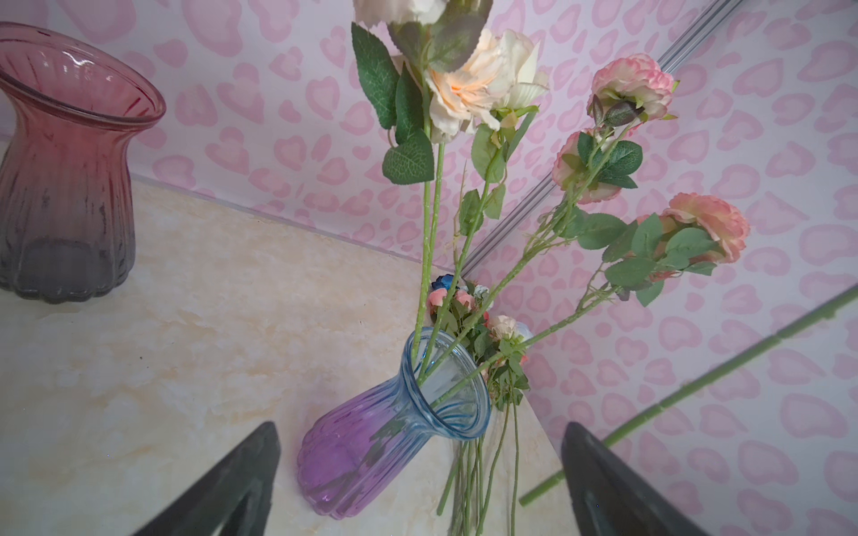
Input: If I poke the left side of the peach-pink flower at (x=632, y=79), as seen in the image, does it move closer to the vase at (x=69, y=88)?
Output: no
Input: If the camera pans left, does the peach-pink flower at (x=632, y=79) leave the frame later or earlier than whatever is at the centre right now?
Output: earlier
Input: If you stood in front of the camera facing into its lens, which hand would be on the side of the vase: left or right?
Output: right
